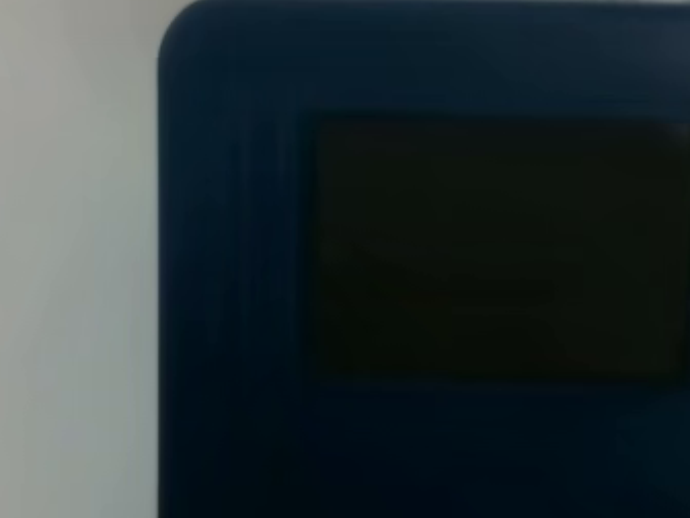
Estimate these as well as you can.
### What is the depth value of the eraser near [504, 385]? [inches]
3.8 inches.

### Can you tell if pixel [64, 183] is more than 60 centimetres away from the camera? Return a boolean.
False

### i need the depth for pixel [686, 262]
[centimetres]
9.6 centimetres.

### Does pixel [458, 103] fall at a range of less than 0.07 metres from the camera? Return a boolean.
False

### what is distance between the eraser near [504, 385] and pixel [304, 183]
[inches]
0.9 inches.

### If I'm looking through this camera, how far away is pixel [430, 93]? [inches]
3.8 inches.

